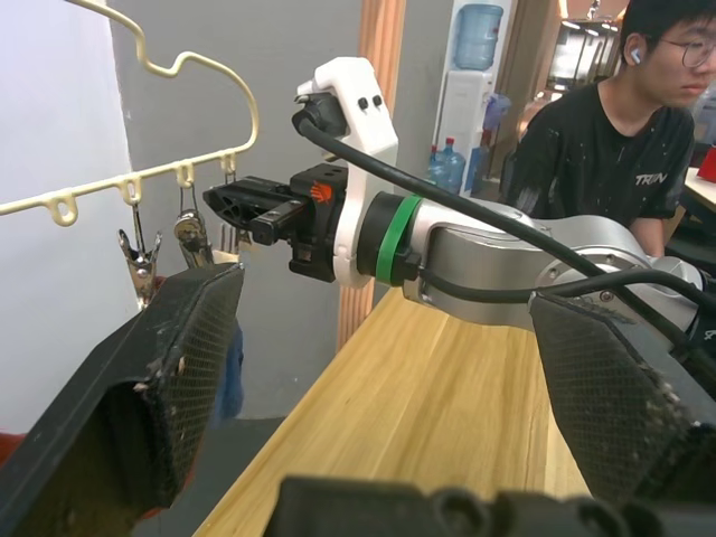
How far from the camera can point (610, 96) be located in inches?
35.20

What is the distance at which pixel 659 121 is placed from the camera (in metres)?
0.933

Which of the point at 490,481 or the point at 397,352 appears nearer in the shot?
the point at 490,481

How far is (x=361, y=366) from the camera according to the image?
0.489 m

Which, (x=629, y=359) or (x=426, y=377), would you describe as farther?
(x=426, y=377)

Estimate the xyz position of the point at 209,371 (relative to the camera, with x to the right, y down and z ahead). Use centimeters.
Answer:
(-2.7, 1.9, 8.0)

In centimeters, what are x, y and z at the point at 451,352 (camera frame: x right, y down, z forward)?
(11.1, 9.7, 51.8)

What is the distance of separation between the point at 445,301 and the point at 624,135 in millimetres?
922

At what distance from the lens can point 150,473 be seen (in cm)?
6.7

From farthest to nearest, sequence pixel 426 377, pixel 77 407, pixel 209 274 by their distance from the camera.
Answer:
1. pixel 426 377
2. pixel 209 274
3. pixel 77 407

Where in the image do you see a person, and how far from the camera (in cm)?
[605,135], 92.6 cm

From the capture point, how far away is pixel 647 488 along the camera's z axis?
66 millimetres

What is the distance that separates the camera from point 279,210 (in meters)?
0.235

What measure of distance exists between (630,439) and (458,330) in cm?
49.9

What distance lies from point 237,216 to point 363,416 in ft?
0.821

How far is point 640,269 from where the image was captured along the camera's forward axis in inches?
7.08

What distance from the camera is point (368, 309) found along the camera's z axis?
0.598 metres

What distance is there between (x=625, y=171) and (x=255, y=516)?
99.9 centimetres
